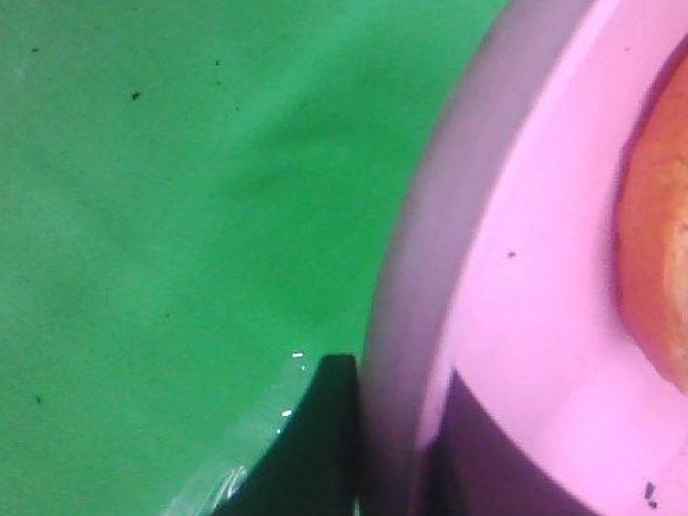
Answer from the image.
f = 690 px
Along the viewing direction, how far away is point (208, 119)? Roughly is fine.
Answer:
249 mm
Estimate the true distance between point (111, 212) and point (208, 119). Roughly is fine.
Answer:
47 mm
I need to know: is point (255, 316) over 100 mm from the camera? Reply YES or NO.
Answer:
YES
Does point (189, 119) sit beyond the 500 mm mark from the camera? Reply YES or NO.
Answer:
NO
